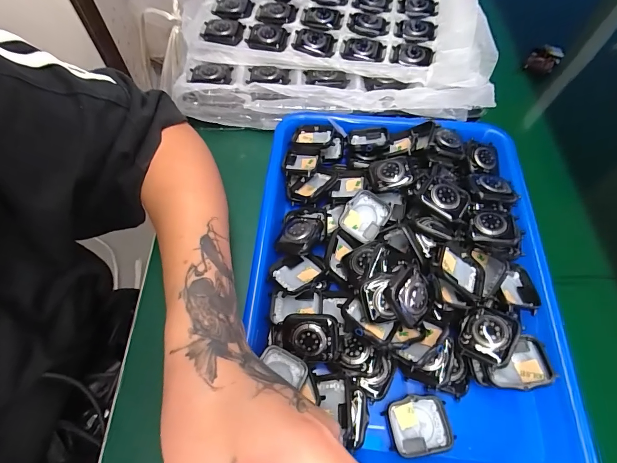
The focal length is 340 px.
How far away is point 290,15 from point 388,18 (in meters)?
0.12

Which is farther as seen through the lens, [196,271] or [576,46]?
[576,46]

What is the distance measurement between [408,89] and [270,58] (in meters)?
0.15

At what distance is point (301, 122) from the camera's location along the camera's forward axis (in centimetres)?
38.1

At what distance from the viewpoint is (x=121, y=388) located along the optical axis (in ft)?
0.91

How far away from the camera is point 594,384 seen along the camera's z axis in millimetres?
853

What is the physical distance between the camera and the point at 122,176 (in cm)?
27.0

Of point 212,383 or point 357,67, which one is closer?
point 212,383

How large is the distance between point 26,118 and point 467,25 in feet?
1.46

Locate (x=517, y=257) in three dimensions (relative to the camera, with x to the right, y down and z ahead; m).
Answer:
(0.179, 0.022, 0.302)

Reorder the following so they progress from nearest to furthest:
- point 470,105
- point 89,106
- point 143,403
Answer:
point 89,106
point 143,403
point 470,105

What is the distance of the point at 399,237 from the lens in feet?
0.99

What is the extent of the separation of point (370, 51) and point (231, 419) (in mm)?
386

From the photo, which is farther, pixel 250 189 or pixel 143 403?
pixel 250 189

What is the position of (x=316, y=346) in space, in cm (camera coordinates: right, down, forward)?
(0.6, 8.7, 26.0)

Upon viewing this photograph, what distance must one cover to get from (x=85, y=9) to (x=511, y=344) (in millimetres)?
1334

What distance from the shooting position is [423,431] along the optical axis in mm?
257

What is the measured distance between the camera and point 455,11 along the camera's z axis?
0.42m

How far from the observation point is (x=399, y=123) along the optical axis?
374 millimetres

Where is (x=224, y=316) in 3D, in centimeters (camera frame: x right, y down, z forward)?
(-4.8, 4.8, 19.2)

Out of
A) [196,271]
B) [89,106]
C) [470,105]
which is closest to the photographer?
[196,271]

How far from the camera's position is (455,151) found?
34.3cm

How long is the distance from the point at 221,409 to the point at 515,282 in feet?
0.88
